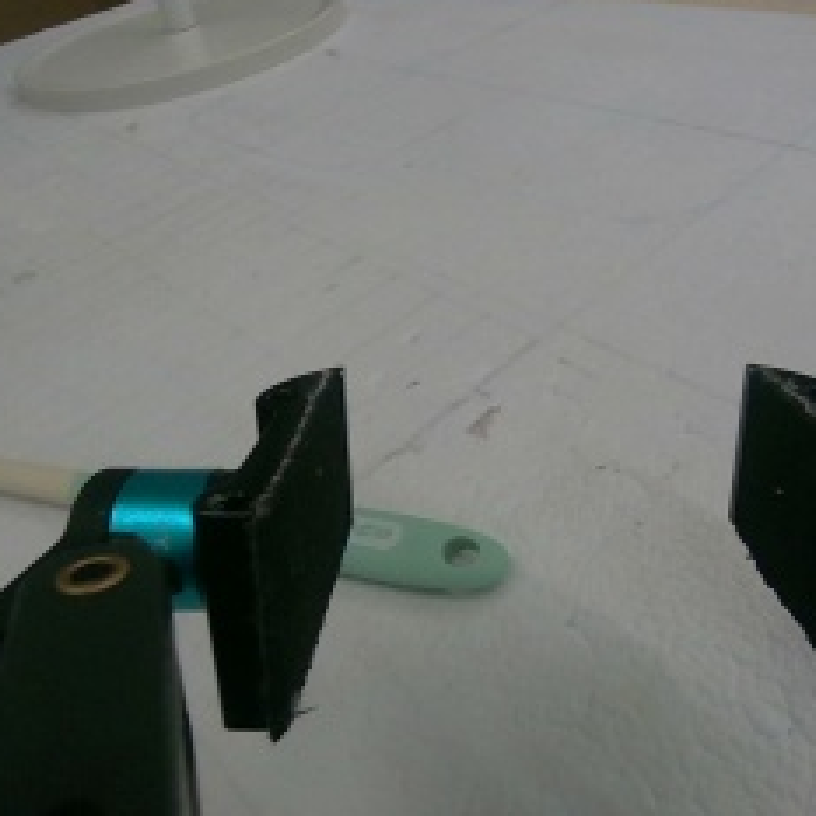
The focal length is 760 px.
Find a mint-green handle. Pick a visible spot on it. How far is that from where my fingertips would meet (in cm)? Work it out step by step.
Where the fingertips would meet: pixel (524, 439), depth ≈ 11.2 cm
Mint-green handle: pixel (411, 551), depth ≈ 14.9 cm
Ahead = object depth - fingertip depth = 14.9 - 11.2 = 3.7 cm
Right of the fingertips ≈ -1.9 cm
Down from the fingertips ≈ 2.4 cm
Total distance = √(ahead² + right² + down²) = √(3.7² + (-1.9)² + 2.4²) = 4.8 cm
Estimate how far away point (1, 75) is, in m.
0.521
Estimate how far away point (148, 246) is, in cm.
28.1
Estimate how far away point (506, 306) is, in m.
0.215
